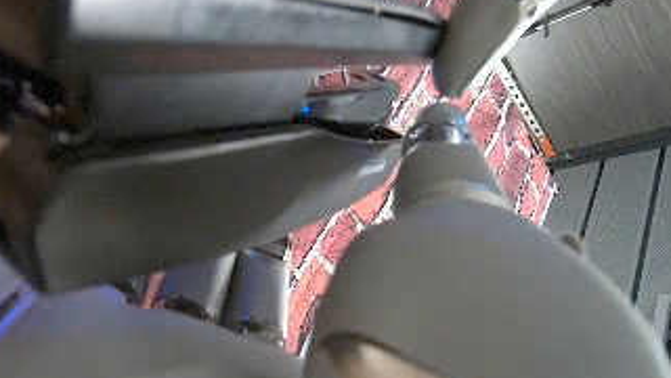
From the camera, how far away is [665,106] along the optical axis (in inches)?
88.10

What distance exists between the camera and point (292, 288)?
0.64 metres

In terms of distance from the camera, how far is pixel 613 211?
211.9 cm

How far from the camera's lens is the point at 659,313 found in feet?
5.60

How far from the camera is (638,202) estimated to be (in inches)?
82.97

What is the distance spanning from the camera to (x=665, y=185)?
6.946 ft
